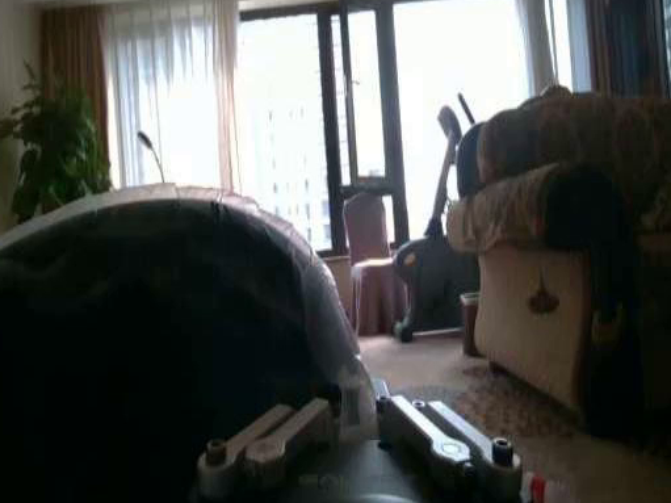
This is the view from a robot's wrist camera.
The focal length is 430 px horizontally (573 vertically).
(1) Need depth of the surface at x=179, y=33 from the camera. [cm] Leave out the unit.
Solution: 378.5
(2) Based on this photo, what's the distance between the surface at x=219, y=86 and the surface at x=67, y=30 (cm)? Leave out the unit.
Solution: 133.3
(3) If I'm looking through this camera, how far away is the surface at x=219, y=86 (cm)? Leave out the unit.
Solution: 375.7
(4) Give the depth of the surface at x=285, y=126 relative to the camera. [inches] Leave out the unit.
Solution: 156.0
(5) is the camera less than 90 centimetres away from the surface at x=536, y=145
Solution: Nope.
